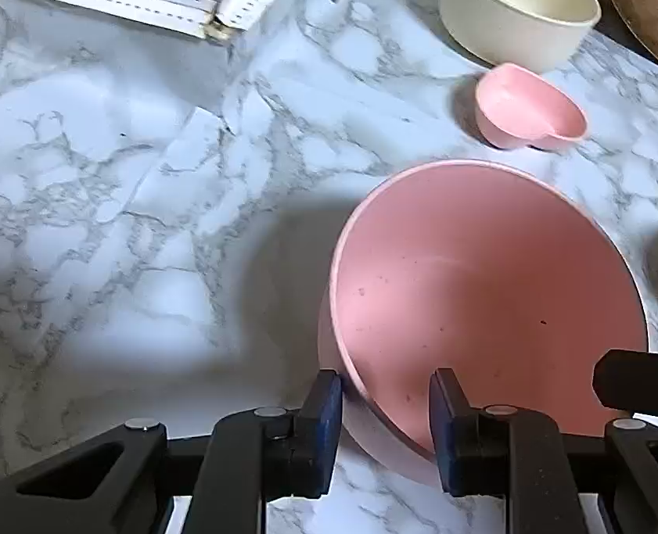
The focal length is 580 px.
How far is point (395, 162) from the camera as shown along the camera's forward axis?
1.017ft

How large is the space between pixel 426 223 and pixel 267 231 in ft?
0.292

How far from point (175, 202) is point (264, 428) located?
19.1 cm

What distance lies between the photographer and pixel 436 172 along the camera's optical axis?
0.195 metres

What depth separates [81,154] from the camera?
0.277m

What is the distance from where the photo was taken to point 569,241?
0.198m

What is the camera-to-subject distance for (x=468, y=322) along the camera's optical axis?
221 mm

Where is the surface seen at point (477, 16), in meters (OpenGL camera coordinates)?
(0.093, 0.160, -0.343)

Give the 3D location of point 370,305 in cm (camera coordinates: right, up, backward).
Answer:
(1.5, -1.4, -21.4)

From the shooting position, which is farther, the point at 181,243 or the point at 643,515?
the point at 181,243

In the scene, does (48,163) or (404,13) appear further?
(404,13)

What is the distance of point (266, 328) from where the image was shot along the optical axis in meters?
0.246

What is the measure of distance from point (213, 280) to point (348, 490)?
0.346 ft

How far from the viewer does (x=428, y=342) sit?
216mm

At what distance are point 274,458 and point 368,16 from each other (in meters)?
0.353

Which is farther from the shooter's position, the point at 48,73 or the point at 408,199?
the point at 48,73

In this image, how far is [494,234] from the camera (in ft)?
0.698

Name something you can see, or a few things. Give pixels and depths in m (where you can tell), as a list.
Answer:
- small pink heart dish (530,105): 0.352 m
- cream bowl (516,3)
- marble counter (1,191): 0.257 m
- pink bowl (486,302): 0.222 m
